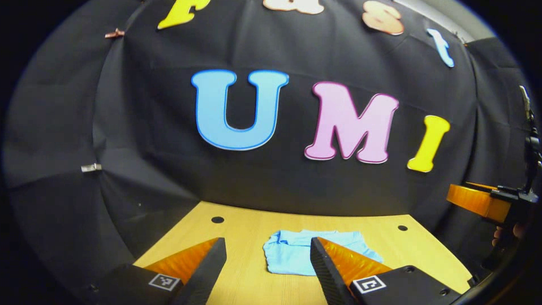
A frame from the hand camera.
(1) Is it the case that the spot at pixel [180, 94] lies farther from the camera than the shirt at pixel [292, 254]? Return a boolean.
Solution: True
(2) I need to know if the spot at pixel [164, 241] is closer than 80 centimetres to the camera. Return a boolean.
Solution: True
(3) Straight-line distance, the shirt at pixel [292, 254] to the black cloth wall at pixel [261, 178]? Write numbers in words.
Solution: Thirty-three centimetres
